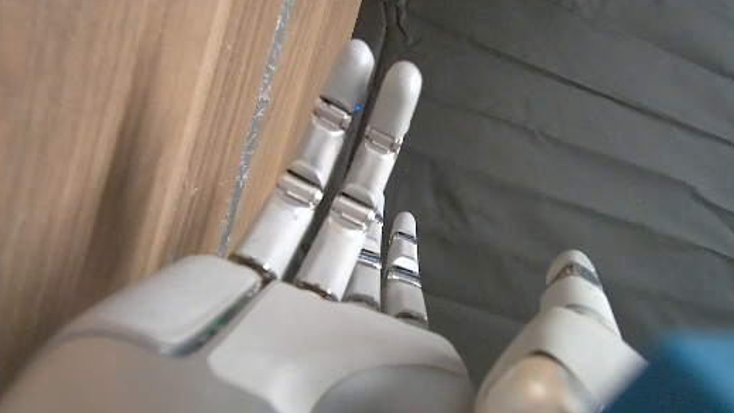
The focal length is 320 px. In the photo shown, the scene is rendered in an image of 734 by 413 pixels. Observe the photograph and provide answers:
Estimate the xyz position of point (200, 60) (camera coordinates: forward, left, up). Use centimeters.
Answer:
(18.2, 8.8, 7.1)

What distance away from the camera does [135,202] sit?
0.165m

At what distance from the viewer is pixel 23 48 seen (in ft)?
0.343

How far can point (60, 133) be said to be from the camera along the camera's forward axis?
121 millimetres

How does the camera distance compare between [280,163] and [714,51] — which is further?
[714,51]

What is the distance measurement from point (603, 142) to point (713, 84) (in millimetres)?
192

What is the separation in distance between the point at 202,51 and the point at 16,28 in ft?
0.283

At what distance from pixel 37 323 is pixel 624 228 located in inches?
25.95

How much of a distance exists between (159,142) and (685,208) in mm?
703

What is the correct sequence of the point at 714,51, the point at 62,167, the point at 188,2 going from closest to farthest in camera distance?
the point at 62,167
the point at 188,2
the point at 714,51

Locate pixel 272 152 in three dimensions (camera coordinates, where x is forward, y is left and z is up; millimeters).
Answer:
(326, 92, 49)

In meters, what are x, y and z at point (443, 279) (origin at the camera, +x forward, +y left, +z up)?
(0.511, -0.128, -0.113)

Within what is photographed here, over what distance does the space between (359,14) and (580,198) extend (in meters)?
0.448

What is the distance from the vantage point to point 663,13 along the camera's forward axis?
1.568 ft

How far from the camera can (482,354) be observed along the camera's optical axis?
1.669 feet

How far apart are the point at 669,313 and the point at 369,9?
2.228 feet

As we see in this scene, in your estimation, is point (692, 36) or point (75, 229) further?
point (692, 36)

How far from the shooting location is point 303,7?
0.978 ft

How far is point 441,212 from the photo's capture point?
1.672ft

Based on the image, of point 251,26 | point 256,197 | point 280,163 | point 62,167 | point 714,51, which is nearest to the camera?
point 62,167

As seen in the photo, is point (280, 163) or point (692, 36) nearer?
point (280, 163)

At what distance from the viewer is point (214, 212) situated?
24.5 centimetres

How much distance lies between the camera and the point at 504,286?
504 mm
